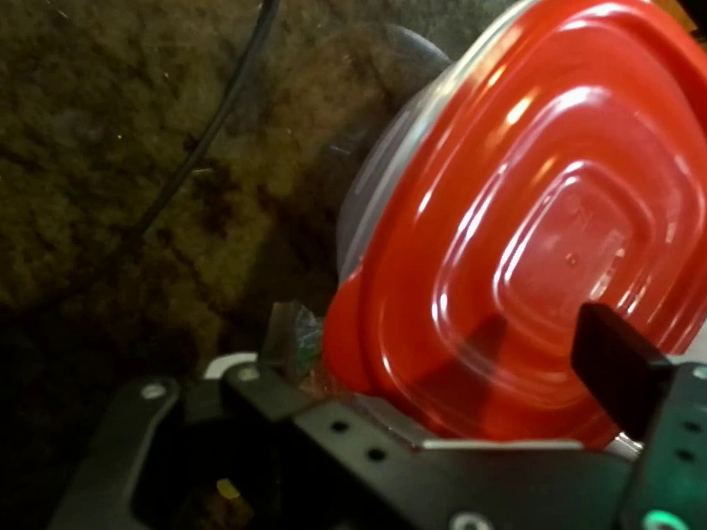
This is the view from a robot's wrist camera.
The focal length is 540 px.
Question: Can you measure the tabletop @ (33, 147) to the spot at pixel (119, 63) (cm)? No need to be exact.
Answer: 4

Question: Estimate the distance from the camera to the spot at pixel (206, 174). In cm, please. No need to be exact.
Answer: 22

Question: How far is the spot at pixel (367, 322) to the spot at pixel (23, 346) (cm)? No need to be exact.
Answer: 14

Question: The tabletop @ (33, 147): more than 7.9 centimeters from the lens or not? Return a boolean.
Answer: true

